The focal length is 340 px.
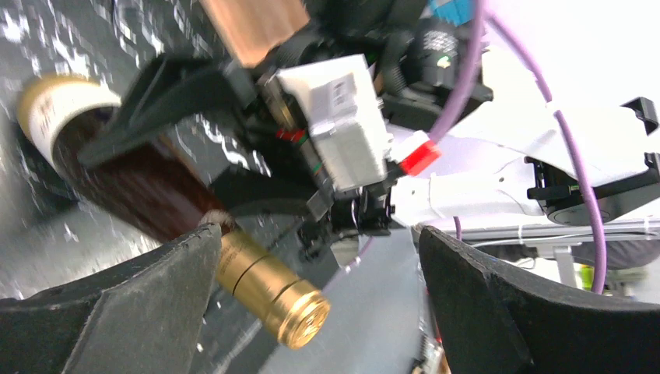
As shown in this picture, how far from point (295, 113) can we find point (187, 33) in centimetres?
35.8

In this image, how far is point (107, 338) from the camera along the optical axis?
72 mm

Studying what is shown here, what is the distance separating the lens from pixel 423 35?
0.247 metres

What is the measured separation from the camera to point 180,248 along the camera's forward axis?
4.33 inches

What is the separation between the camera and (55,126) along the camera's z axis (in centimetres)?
24.4

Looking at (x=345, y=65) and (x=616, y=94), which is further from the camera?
(x=616, y=94)

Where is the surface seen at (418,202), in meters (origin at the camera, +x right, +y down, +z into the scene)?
(0.137, 0.018, 0.488)

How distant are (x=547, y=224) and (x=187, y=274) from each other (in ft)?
2.445

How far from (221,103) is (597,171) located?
0.336m

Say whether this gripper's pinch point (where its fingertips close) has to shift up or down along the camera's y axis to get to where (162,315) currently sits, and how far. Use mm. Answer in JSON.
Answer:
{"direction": "down", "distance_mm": 18}

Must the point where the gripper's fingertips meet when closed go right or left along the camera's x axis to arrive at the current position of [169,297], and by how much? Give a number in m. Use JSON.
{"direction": "left", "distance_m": 0.044}

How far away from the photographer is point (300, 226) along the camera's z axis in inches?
22.31

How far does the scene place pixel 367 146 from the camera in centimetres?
14.6

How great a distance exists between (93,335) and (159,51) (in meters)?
0.437

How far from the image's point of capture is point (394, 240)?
0.796 metres

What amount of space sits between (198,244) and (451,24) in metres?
0.249

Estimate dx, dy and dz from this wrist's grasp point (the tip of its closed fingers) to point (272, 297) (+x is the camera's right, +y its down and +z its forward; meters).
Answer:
(-0.022, 0.033, 0.011)

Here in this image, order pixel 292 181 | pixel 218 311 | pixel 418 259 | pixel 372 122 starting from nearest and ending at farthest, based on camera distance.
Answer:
pixel 372 122 < pixel 292 181 < pixel 218 311 < pixel 418 259

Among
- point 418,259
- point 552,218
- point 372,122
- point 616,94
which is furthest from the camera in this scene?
point 418,259

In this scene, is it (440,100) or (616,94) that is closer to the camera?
(440,100)

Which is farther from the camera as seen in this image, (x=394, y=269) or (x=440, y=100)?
(x=394, y=269)

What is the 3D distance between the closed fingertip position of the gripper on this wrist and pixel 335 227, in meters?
0.462

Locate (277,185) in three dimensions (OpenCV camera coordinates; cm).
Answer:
(-3.2, -0.3, 23.1)

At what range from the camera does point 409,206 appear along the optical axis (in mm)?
494

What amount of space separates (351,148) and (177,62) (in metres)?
0.119

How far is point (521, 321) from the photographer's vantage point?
73 mm

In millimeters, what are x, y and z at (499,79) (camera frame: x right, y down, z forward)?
(137, -87, 262)
